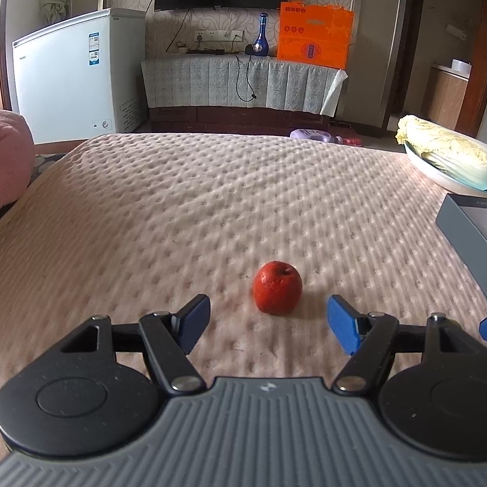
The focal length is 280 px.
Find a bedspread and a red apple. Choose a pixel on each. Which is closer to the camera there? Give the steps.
Bedspread: pixel (233, 210), depth: about 27.8 cm
Red apple: pixel (278, 287), depth: about 17.4 cm
Compare the depths: 17.4 < 27.8
Answer: red apple
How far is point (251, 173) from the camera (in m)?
0.344
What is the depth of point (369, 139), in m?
1.976
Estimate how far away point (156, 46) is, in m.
1.585
